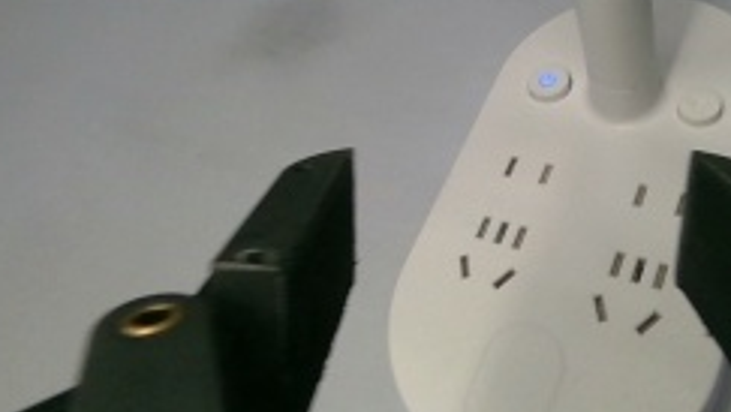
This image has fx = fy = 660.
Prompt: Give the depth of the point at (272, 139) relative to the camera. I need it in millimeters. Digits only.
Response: 311

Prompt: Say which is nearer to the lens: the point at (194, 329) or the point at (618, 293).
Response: point at (194, 329)

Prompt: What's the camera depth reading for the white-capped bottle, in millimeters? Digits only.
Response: Not visible.

